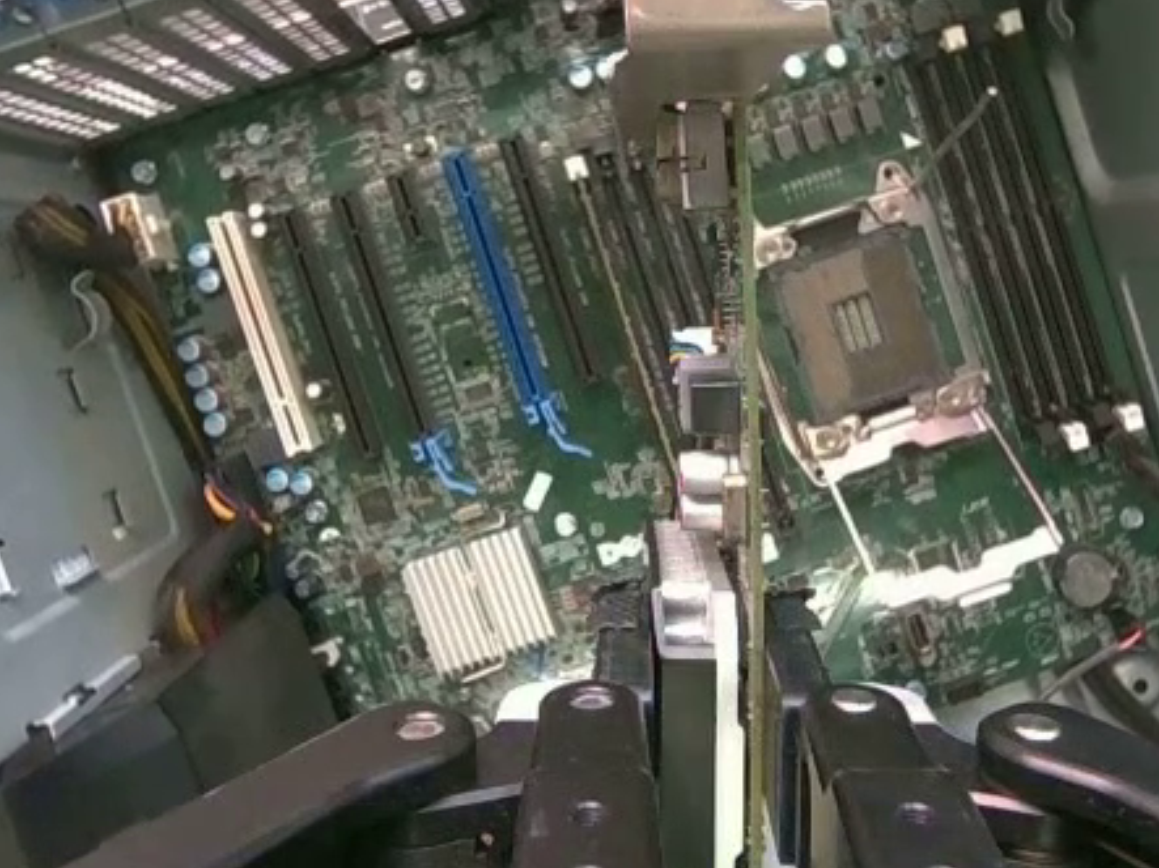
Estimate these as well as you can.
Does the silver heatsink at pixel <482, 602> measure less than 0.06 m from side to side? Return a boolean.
true

